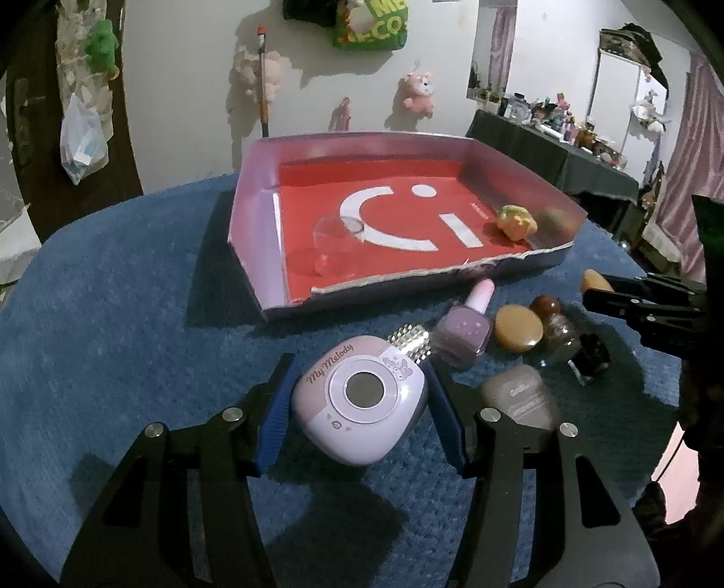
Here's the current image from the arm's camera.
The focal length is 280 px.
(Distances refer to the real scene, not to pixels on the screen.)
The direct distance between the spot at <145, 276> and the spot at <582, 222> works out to 43.2 centimeters.
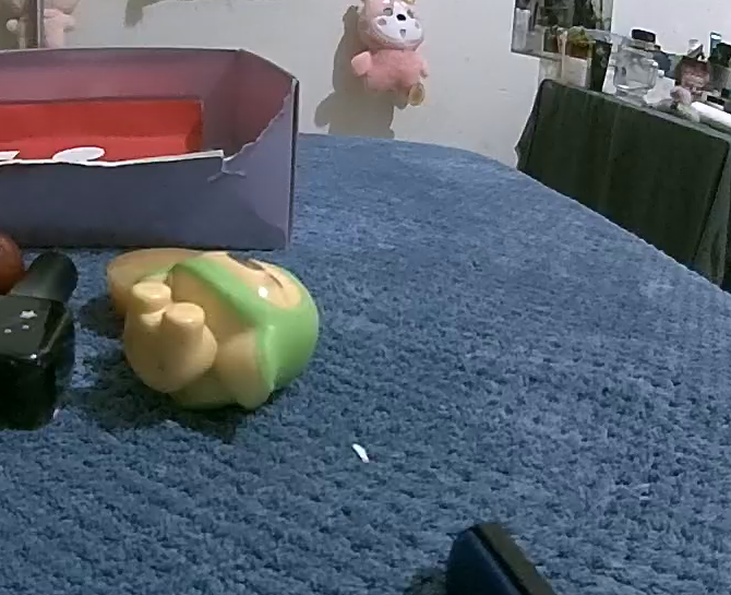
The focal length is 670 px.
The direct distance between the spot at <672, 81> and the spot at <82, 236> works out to 163.2 centimeters.
